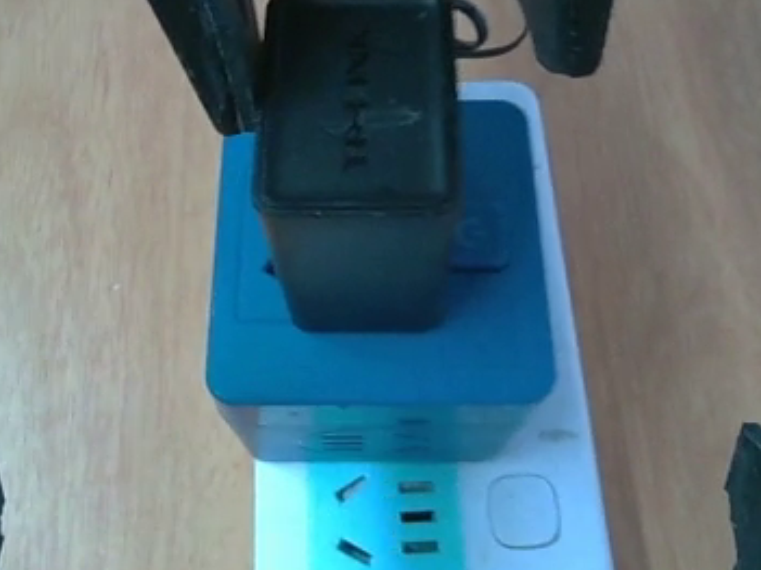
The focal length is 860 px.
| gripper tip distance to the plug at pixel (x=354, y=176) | 3.5 cm |
